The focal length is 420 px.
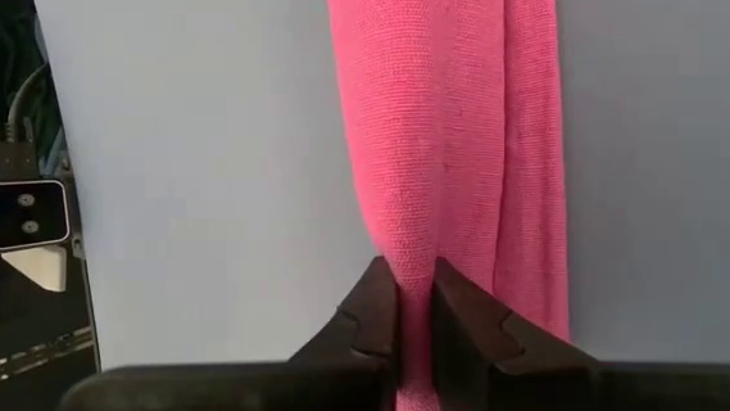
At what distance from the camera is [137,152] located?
0.240 metres

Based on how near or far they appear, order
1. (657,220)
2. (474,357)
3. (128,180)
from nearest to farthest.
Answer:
(474,357), (657,220), (128,180)

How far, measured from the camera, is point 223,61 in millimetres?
184

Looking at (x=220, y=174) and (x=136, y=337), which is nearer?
(x=220, y=174)

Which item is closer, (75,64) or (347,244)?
(347,244)

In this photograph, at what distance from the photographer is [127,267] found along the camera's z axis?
27.7 centimetres

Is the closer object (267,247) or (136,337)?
(267,247)

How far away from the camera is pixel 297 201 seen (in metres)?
0.173

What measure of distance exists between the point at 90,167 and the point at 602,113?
0.298m

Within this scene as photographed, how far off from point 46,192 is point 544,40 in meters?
0.318

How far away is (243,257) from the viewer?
20.3cm

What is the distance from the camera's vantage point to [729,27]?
8.7 cm

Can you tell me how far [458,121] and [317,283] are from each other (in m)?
0.093

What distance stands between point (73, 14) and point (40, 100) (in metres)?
0.075

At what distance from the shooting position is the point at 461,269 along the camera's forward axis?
0.404 ft

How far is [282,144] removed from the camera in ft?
0.565

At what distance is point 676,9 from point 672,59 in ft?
0.035

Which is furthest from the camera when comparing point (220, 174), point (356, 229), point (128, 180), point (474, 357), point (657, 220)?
point (128, 180)

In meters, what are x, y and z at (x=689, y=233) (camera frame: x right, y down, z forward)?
(0.077, 0.007, 0.097)

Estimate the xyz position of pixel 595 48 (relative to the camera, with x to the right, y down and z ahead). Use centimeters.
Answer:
(5.7, -3.9, 10.2)

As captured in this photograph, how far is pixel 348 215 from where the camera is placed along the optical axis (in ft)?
0.520

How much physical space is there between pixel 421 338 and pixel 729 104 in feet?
0.279

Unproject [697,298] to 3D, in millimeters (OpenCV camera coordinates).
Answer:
(80, 22, 98)
